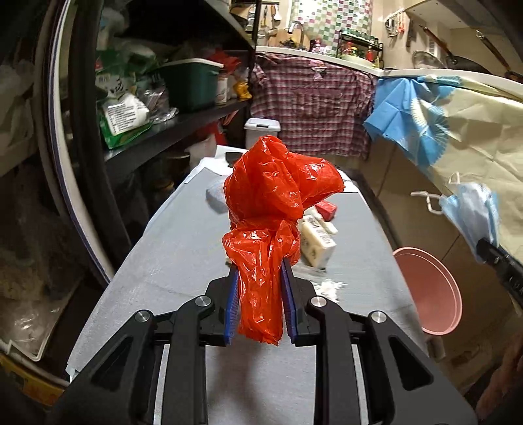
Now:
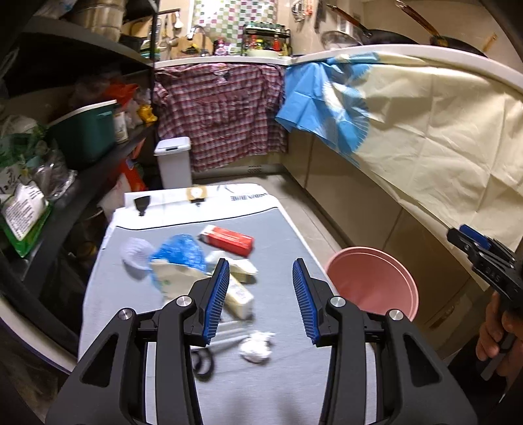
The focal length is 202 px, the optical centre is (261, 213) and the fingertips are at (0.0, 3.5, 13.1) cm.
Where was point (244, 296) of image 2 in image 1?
[329, 241]
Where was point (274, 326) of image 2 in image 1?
[345, 281]
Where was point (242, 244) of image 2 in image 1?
[327, 208]
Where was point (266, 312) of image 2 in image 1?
[338, 269]
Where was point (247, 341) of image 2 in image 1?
[317, 288]
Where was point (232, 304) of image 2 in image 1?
[315, 248]
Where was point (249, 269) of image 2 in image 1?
[331, 228]
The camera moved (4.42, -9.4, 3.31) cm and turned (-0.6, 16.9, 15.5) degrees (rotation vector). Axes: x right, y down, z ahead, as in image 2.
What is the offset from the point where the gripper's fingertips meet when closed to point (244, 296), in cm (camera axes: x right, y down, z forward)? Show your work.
Same point in image 1: (329, 241)
Lens distortion: too large to triangulate
Estimated depth ≈ 26.5 cm
Right of the camera ≈ -2.4 cm
Down from the camera ≈ 11.7 cm
From the fingertips = (right, down, depth) − fingertips = (-2.4, 11.7, 26.5) − (0.0, 3.5, 13.1) = (-2.4, 8.2, 13.4) cm
Is that point where the fingertips would close? no
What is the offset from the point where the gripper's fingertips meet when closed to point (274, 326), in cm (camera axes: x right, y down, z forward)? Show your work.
Same point in image 1: (345, 281)
Lens distortion: too large to triangulate
Estimated depth ≈ 27.4 cm
Right of the camera ≈ 2.0 cm
Down from the camera ≈ 17.5 cm
From the fingertips = (right, down, depth) − fingertips = (2.0, 17.5, 27.4) − (0.0, 3.5, 13.1) = (2.0, 14.0, 14.3) cm
Is that point where the fingertips would close? no
